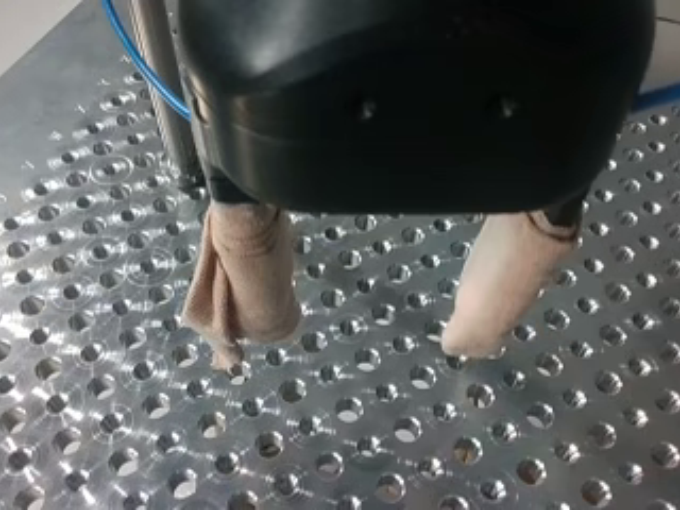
Work out how far the spot at <304, 351> is from the camera's viewpoint.
about 226 millimetres
Work out how far the spot at <96, 317> is from the camera's viewpoint.
about 233 millimetres
Work out how far the spot at <302, 360> is from the camera's viewpoint.
about 224 millimetres
Work out how far the spot at <572, 451> is from the camera's viewpoint.
about 205 millimetres
Work out how far the spot at <11, 300> is from the camera's viewpoint.
about 237 millimetres
